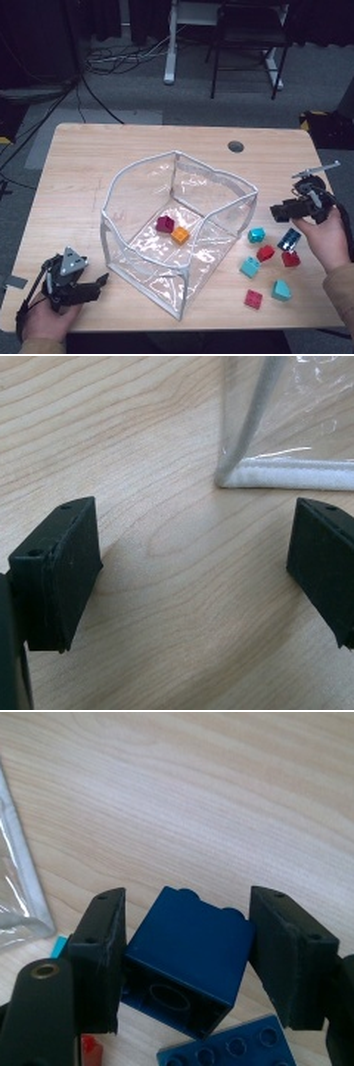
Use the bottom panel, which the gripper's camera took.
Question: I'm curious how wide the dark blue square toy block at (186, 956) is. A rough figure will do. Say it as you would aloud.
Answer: Three centimetres

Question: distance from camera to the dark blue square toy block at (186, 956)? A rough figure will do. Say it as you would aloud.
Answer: Nine centimetres

